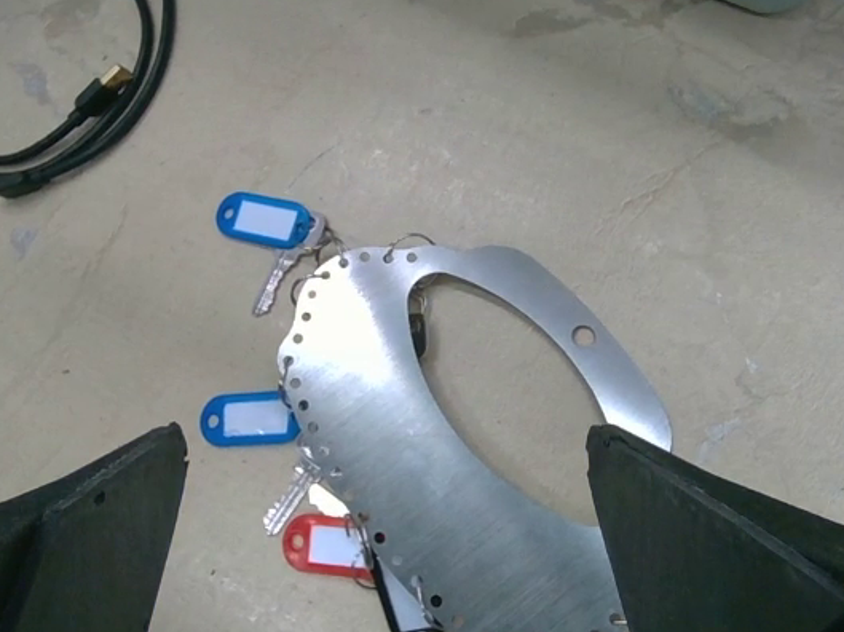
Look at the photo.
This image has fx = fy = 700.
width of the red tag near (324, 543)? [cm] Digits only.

2.1

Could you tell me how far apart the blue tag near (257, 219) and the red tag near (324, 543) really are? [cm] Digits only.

14.4

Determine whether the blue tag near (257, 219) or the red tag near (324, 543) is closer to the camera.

red tag

